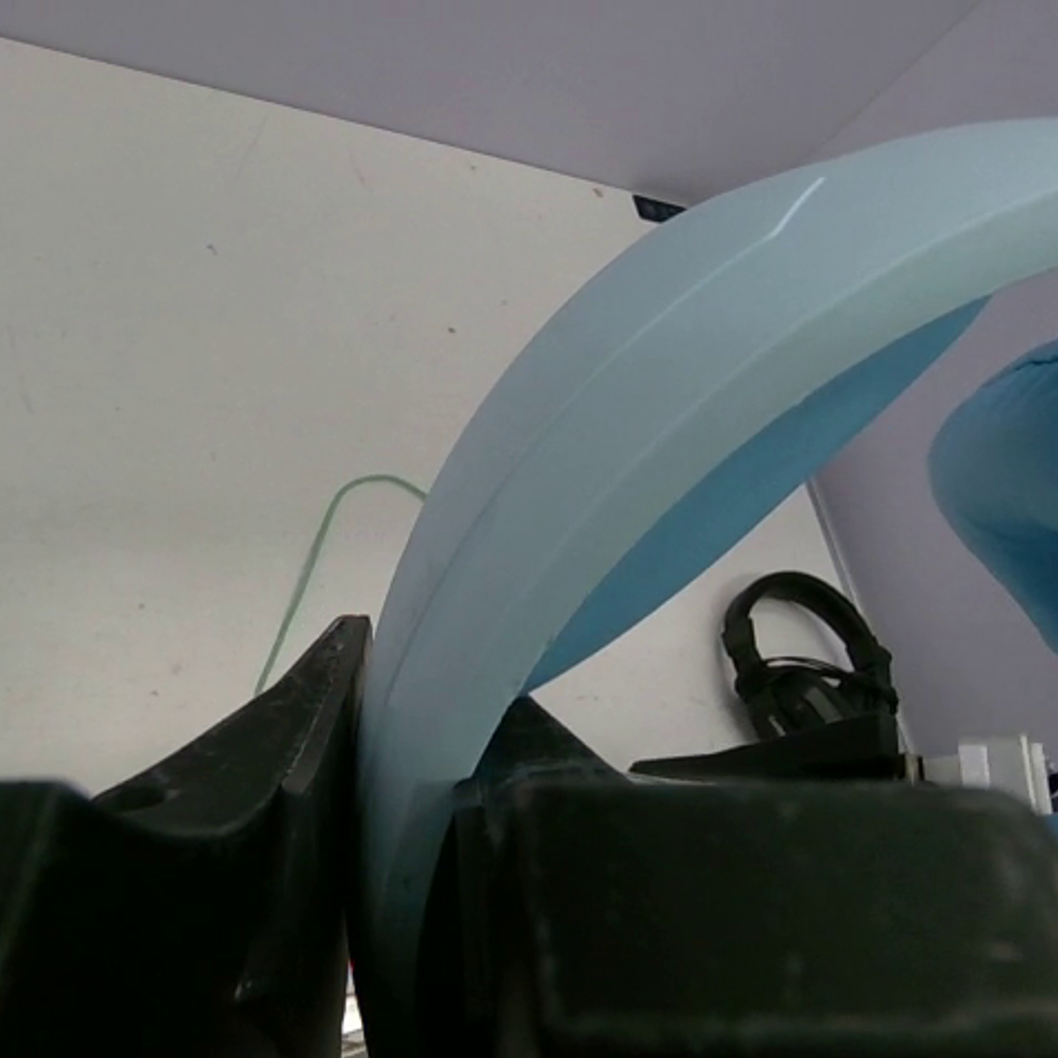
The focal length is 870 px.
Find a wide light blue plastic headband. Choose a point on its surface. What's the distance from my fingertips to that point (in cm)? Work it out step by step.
Where the fingertips would meet: pixel (413, 639), depth ≈ 14.9 cm
Wide light blue plastic headband: pixel (768, 320), depth ≈ 7.2 cm
Ahead = object depth - fingertip depth = 7.2 - 14.9 = -7.7 cm
Right of the fingertips ≈ 3.2 cm
Down from the fingertips ≈ -3.5 cm
Straight-line distance = √(ahead² + right² + down²) = √((-7.7)² + 3.2² + (-3.5)²) = 9.0 cm
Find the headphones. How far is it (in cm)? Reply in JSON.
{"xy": [788, 697], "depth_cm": 70.1}
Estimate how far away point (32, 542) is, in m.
0.524
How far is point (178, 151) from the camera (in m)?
0.685
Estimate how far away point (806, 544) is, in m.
0.858
